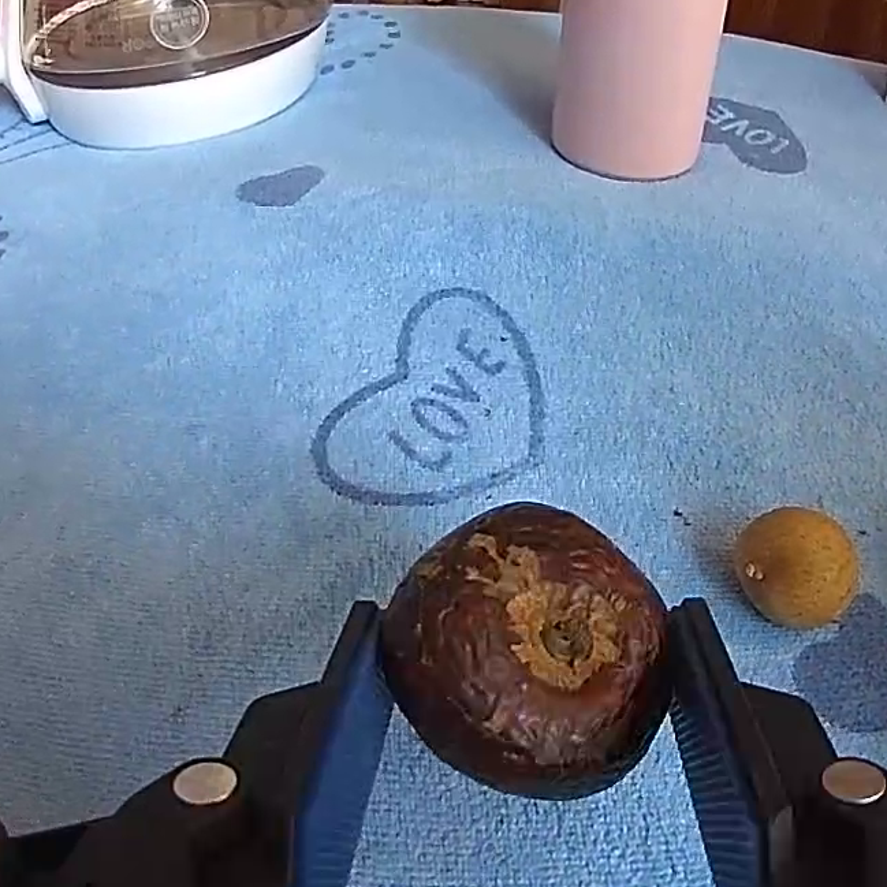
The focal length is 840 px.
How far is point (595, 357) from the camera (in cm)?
24.3
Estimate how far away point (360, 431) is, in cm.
21.3
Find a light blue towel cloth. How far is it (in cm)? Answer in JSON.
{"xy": [47, 451], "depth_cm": 19.2}
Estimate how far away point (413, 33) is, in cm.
42.8
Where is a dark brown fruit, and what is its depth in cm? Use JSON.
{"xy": [525, 630], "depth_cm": 10.7}
